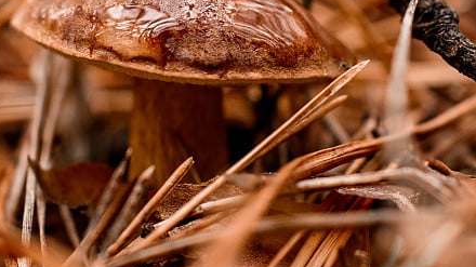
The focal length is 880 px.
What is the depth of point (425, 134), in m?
0.144
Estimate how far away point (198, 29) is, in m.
0.115
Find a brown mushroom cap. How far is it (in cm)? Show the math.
Pixel: (177, 23)
Edges: (28, 0), (349, 55)
Apparent size = √((349 − 28)² + (55 − 0)²) = 326 px
Actual size ≈ 4.4 cm
Depth = focal length × actual size / apparent size = 880 × 4.4 / 326 = 11.9 cm
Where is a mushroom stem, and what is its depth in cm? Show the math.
Pixel: (176, 128)
Edges: (132, 108), (227, 149)
Apparent size = √((227 − 132)² + (149 − 108)²) = 103 px
Actual size ≈ 1.6 cm
Depth = focal length × actual size / apparent size = 880 × 1.6 / 103 = 13.7 cm
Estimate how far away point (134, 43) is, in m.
0.115
